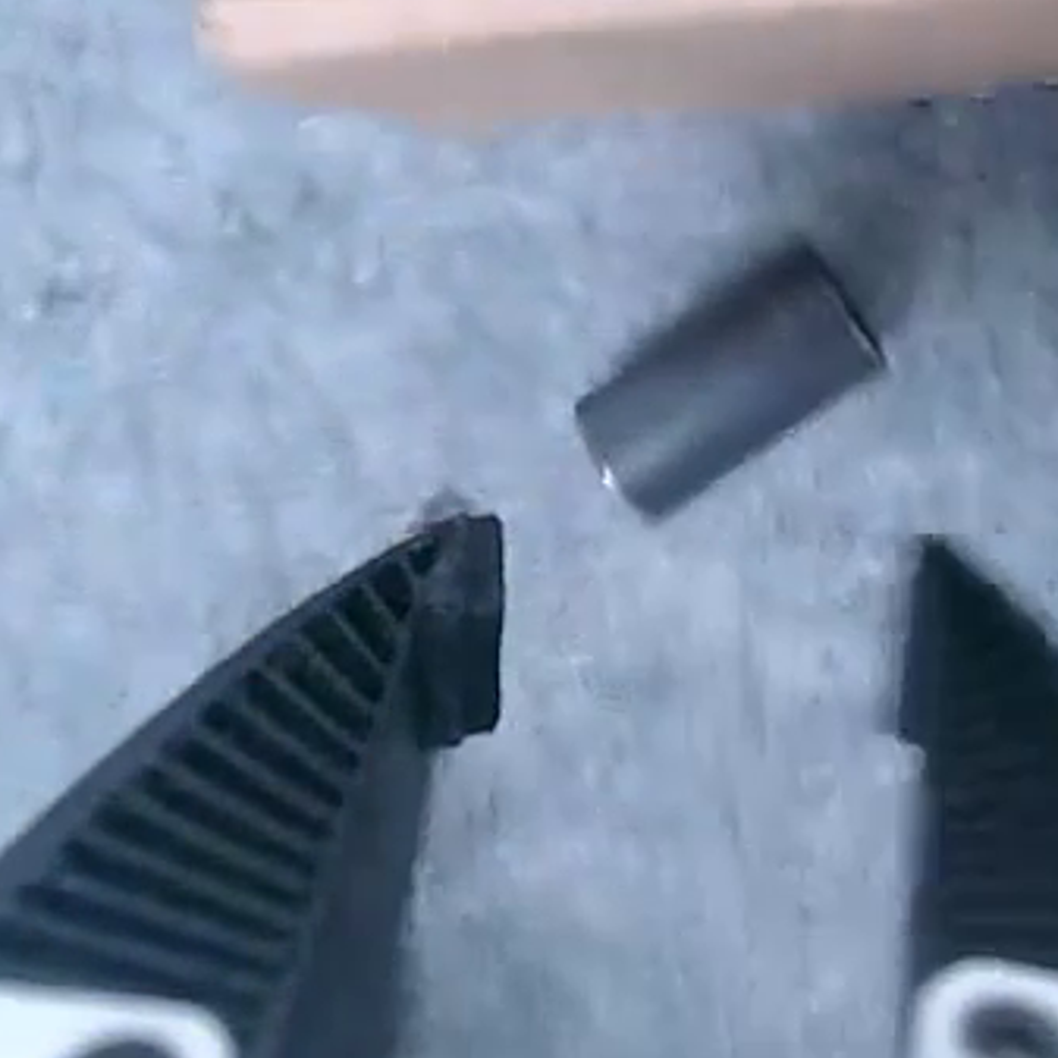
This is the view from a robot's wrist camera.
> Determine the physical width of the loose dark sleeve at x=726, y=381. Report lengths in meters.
0.018
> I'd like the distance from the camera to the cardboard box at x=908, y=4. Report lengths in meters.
0.109
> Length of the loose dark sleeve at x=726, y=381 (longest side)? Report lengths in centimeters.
3.5
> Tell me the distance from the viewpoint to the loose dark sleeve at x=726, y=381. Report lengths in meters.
0.161
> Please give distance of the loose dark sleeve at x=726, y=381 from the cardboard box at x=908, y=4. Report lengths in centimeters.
6.1
